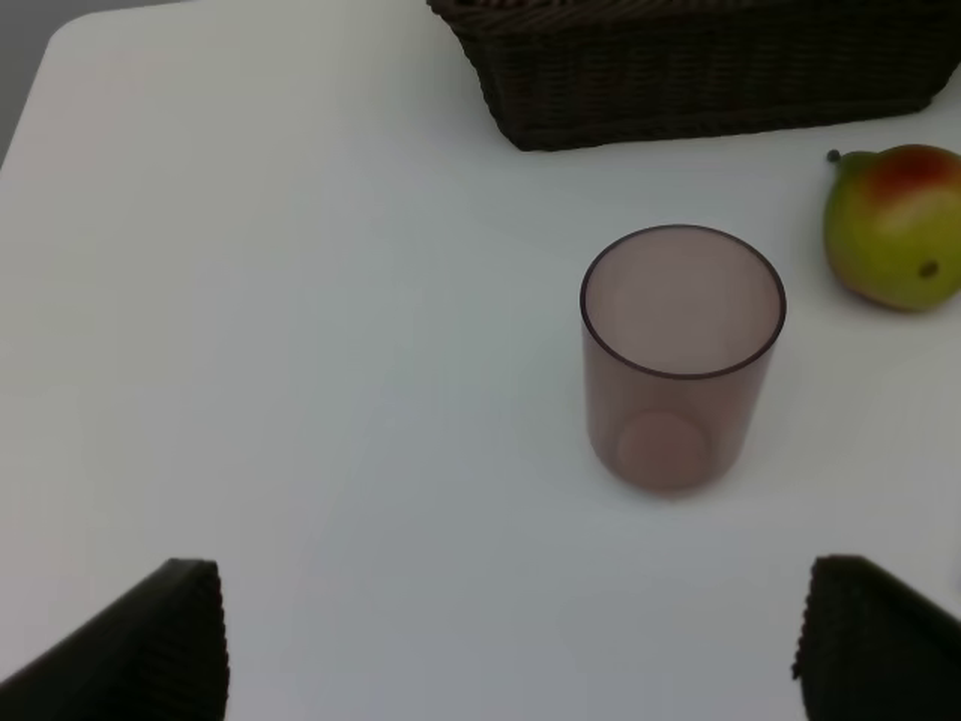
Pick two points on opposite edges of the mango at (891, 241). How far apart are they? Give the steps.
True size ≈ 6.5 cm
Edges: (891, 147), (891, 308)
Size in the image = 308 - 147 = 161 px
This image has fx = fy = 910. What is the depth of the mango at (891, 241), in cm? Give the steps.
Distance = focal length * true size / size in the image = 910 * 6.5 / 161 = 36.7 cm
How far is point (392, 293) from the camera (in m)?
0.43
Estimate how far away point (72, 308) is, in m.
0.43
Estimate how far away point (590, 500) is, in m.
0.36
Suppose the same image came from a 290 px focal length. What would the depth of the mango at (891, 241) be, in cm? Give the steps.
Distance = focal length * true size / size in the image = 290 * 6.5 / 161 = 11.7 cm
